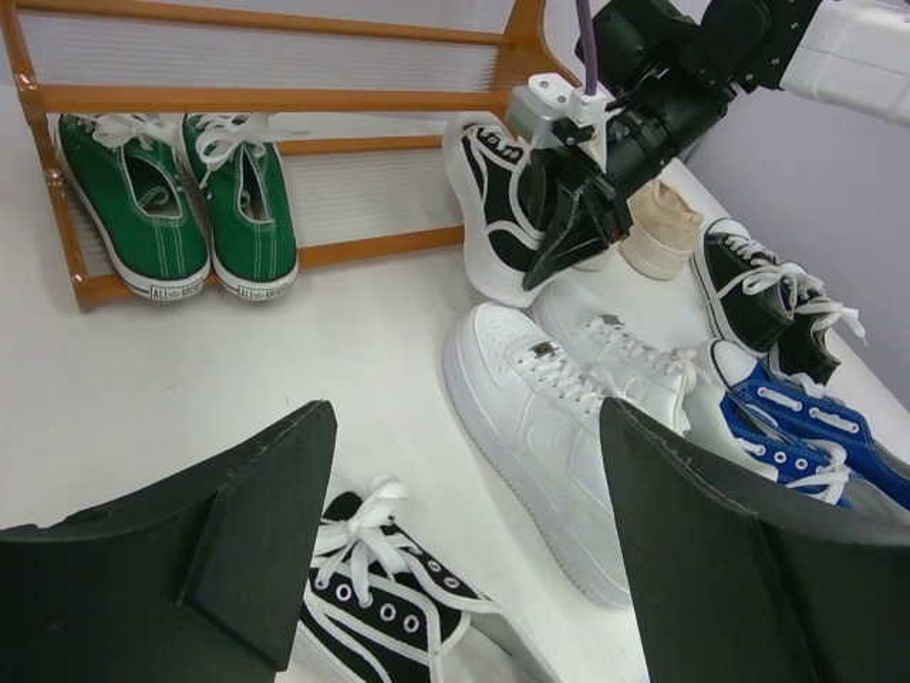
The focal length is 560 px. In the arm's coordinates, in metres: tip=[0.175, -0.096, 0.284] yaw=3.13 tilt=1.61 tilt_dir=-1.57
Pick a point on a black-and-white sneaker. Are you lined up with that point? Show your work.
Black-and-white sneaker: at (485, 162)
Where the gripper would land, going straight down: (345, 633)
Offset right in the image ≈ 0.058 m
Offset up in the image ≈ 0.382 m
Image right, in the arm's axes = (cos(yaw), sin(yaw)) = (cos(3.13), sin(3.13)) = (-1.000, 0.012)
Image up, in the arm's axes = (-sin(yaw), cos(yaw)) = (-0.012, -1.000)
Move = offset right · image right + offset up · image up = 0.058 · (-1.000, 0.012) + 0.382 · (-0.012, -1.000) = (-0.063, -0.381) m
Target = tip + move = (0.175, -0.096) + (-0.063, -0.381) = (0.112, -0.477) m
Length of the move = √((-0.063)² + (-0.381)²) = 0.386 m
Lined up (within 0.02 m)? 0.386 ≥ 0.02, so no
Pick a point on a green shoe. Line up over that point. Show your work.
Green shoe: at (118, 157)
Where the gripper would land, going straight down: (345, 633)
Offset right in the image ≈ -0.231 m
Offset up in the image ≈ 0.302 m
Image right, in the arm's axes = (cos(yaw), sin(yaw)) = (cos(3.13), sin(3.13)) = (-1.000, 0.012)
Image up, in the arm's axes = (-sin(yaw), cos(yaw)) = (-0.012, -1.000)
Move = offset right · image right + offset up · image up = -0.231 · (-1.000, 0.012) + 0.302 · (-0.012, -1.000) = (0.227, -0.305) m
Target = tip + move = (0.175, -0.096) + (0.227, -0.305) = (0.402, -0.401) m
Length of the move = √(0.227² + (-0.305)²) = 0.380 m
Lined up already (within 0.02 m)? 0.380 ≥ 0.02, so no
